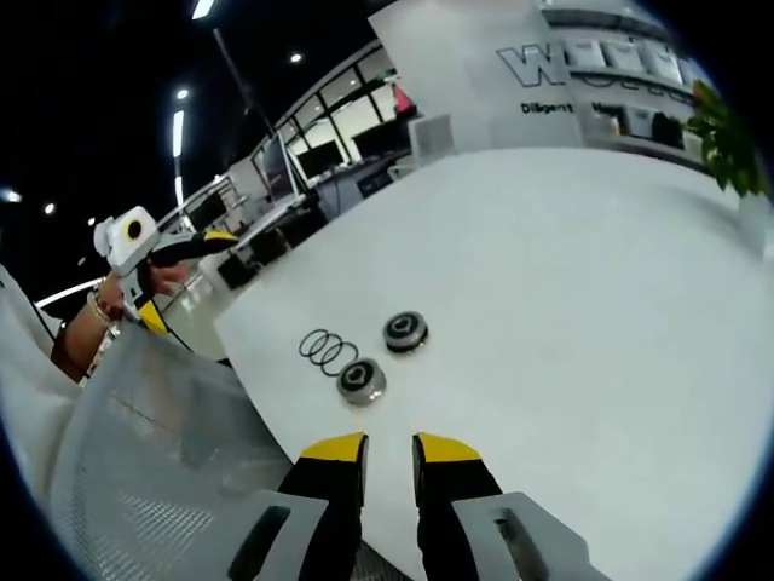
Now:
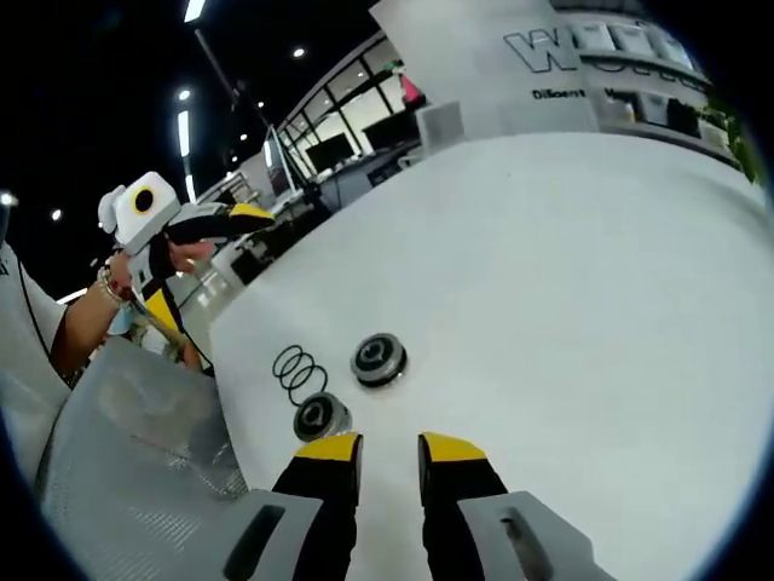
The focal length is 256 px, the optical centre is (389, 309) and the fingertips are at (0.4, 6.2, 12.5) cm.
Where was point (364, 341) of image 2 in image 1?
[392, 318]
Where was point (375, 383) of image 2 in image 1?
[404, 348]
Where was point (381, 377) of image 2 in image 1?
[408, 344]
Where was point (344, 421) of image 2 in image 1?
[382, 380]
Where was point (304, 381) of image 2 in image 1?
[335, 357]
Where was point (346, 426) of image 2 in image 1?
[383, 384]
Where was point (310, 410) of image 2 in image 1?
[352, 372]
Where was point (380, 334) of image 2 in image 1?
[405, 313]
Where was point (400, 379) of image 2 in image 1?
[423, 347]
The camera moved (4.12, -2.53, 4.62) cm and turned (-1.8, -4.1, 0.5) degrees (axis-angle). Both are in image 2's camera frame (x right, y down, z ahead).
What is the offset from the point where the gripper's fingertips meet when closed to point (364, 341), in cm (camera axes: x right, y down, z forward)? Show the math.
In image 1: (392, 318)
Lens distortion: small
With the camera's turn undone = (392, 318) rotated by (1.8, 4.1, -0.5) degrees = (410, 310)
Shift in x = 410 − 364 = 46 px
Pixels from centre = 410 − 389 = 21 px
Depth = (focal length × move right − pixels from centre × move ahead) ÷ shift = (256 × 4.12 − 21 × 4.62) ÷ 46 = (1054.72 − 97.02) ÷ 46 = 957.7 ÷ 46 = 20.8 cm
Right of the camera = (x − centre x) × depth ÷ focal length = (364 − 389) × 20.8 ÷ 256 = -2.0 cm
Down from the camera = (y − centre y) × depth ÷ focal length = (341 − 309) × 20.8 ÷ 256 = 2.6 cm
From the fingertips = (right, down, depth) − fingertips = (-2.0, 2.6, 20.8) − (0.4, 6.2, 12.5) = (-2.4, -3.6, 8.3) cm
If I closed now, would that point be between the fingertips? no
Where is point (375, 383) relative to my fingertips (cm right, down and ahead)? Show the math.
In image 1: (404, 348)
Lens distortion: small
With the camera's turn undone = (404, 348) rotated by (1.8, 4.1, -0.5) degrees = (423, 340)
Shift in x = 423 − 375 = 48 px
Pixels from centre = 423 − 389 = 34 px
Depth = (focal length × move right − pixels from centre × move ahead) ÷ shift = (256 × 4.12 − 34 × 4.62) ÷ 48 = (1054.72 − 157.08) ÷ 48 = 897.64 ÷ 48 = 18.7 cm
Right of the camera = (x − centre x) × depth ÷ focal length = (375 − 389) × 18.7 ÷ 256 = -1.0 cm
Down from the camera = (y − centre y) × depth ÷ focal length = (383 − 309) × 18.7 ÷ 256 = 5.4 cm
From the fingertips = (right, down, depth) − fingertips = (-1.0, 5.4, 18.7) − (0.4, 6.2, 12.5) = (-1.4, -0.8, 6.2) cm
If I closed now, would that point be between the fingertips? no
